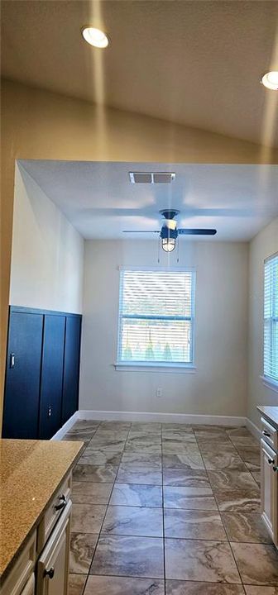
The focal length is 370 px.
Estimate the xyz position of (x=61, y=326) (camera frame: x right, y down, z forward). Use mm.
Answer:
(-903, 343, 4266)

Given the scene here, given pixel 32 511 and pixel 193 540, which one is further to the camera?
pixel 193 540

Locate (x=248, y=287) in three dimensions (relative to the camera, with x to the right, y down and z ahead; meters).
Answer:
(1.60, -0.15, 5.35)

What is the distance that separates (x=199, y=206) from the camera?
12.1 ft

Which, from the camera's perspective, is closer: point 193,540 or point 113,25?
point 113,25

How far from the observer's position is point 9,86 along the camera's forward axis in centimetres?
266

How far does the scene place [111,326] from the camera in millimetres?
5473

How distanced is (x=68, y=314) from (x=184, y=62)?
316 centimetres

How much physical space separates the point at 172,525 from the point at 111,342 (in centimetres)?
305

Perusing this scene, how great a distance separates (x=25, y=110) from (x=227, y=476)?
3.61 meters

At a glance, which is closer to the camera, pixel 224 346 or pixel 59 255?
pixel 59 255

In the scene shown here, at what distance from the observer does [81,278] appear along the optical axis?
5.37 m

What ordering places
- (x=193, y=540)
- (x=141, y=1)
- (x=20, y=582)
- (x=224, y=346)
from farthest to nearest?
(x=224, y=346)
(x=193, y=540)
(x=141, y=1)
(x=20, y=582)

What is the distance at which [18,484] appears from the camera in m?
1.29

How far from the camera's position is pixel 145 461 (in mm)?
3840

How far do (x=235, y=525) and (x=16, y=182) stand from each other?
9.83ft

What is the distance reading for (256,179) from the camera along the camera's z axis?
116 inches

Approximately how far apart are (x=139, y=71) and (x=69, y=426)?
4.18 meters

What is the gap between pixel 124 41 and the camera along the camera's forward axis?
1958 mm

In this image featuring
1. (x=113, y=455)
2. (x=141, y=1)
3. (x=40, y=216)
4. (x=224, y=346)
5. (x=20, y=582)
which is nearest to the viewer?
(x=20, y=582)

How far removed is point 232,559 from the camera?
7.47 ft

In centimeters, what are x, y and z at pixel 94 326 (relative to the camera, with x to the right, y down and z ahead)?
(-67, 44, 549)

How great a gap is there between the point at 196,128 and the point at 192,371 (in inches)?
141
